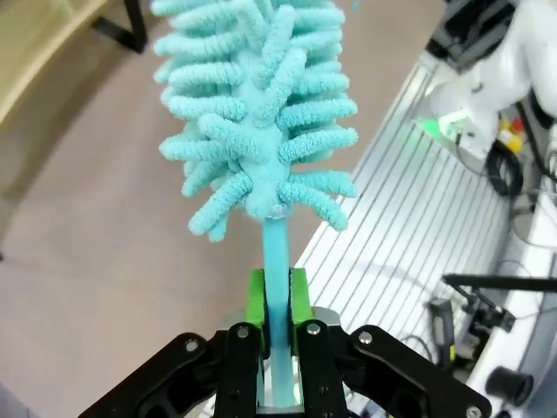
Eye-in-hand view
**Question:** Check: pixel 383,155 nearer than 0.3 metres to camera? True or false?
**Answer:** false

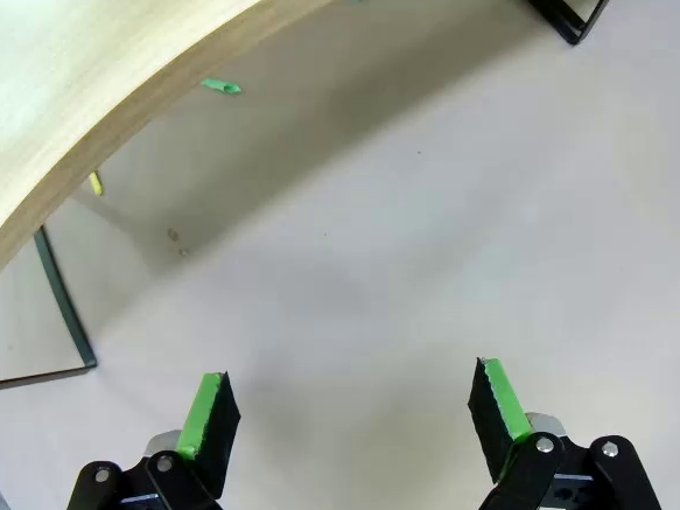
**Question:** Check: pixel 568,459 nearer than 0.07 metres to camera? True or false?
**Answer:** false

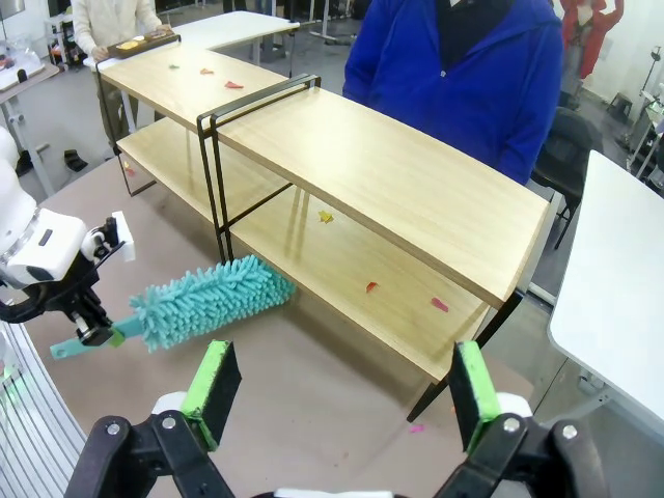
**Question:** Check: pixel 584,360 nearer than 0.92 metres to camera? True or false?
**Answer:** true

